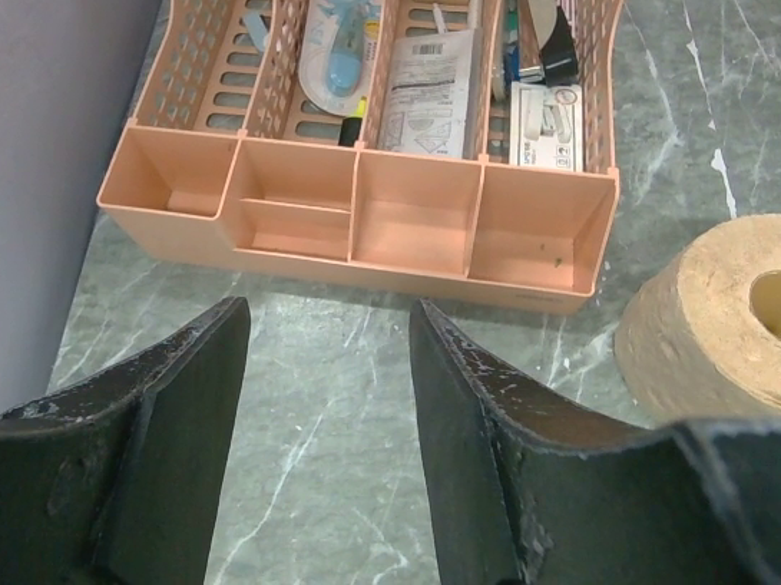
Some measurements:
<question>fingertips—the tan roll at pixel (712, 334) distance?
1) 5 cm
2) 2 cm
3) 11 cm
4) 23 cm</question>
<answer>4</answer>
